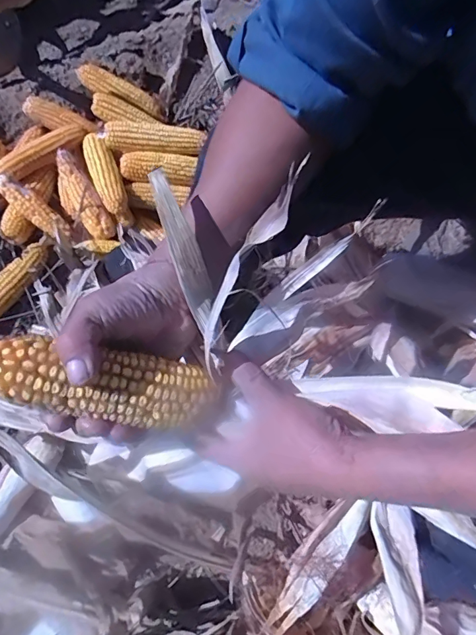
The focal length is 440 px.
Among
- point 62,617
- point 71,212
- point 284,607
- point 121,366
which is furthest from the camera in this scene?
point 71,212

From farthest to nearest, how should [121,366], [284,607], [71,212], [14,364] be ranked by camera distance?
[71,212]
[284,607]
[121,366]
[14,364]

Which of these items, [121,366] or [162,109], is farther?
[162,109]

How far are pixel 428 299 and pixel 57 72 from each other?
800 millimetres

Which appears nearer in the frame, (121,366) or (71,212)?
(121,366)

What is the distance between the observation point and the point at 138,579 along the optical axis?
61.5 centimetres

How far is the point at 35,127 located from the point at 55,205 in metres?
0.149

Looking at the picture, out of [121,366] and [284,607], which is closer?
[121,366]

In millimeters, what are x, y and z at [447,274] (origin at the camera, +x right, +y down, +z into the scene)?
(344, -70, 724)

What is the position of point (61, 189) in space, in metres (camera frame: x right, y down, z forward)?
(-0.327, -0.237, 0.815)

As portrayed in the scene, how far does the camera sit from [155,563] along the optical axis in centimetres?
63.3

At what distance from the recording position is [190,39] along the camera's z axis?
865mm

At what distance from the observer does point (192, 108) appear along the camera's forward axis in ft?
2.874

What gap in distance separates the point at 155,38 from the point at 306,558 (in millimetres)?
939

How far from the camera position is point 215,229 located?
1.051 ft

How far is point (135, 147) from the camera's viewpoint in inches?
31.46

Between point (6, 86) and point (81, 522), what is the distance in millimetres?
822

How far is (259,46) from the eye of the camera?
309 mm

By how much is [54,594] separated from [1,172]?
0.665 meters

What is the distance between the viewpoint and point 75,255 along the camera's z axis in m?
0.760

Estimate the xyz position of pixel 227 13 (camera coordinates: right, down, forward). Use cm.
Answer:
(-2.2, -65.6, 95.2)

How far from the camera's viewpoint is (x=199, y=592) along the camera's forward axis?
60.7cm

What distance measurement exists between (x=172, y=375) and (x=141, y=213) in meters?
0.584
